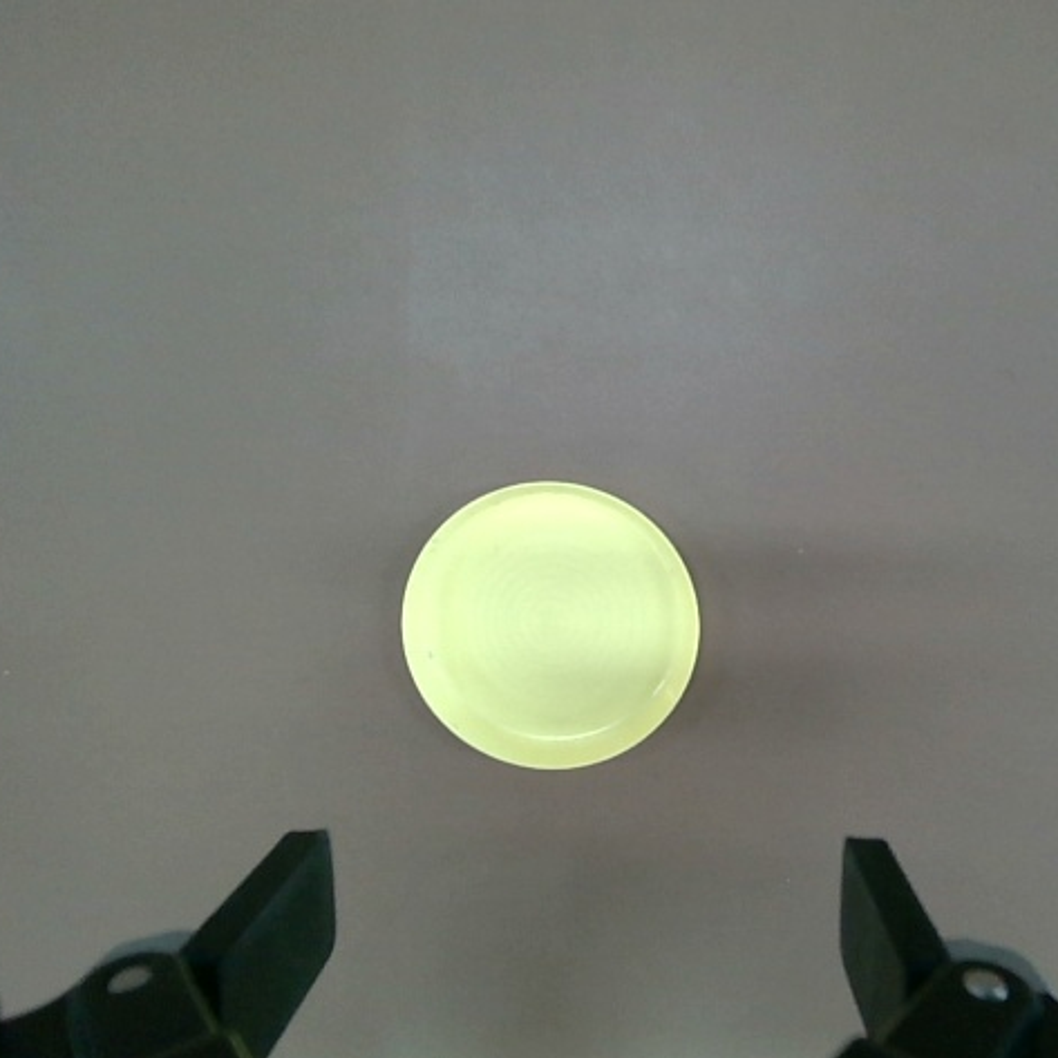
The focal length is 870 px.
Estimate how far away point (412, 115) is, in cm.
50.7
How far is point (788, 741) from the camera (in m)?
0.57
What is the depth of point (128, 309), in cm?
52.3
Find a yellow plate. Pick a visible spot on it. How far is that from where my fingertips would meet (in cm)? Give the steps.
Where the fingertips would meet: pixel (595, 855), depth ≈ 16.4 cm
Yellow plate: pixel (549, 602), depth ≈ 55.1 cm
Forward = object depth − fingertip depth = 55.1 − 16.4 = 38.7 cm
Right of the fingertips ≈ -5.5 cm
Down from the fingertips ≈ -2.0 cm
Total distance = √(forward² + right² + down²) = √(38.7² + (-5.5)² + (-2.0)²) = 39.1 cm
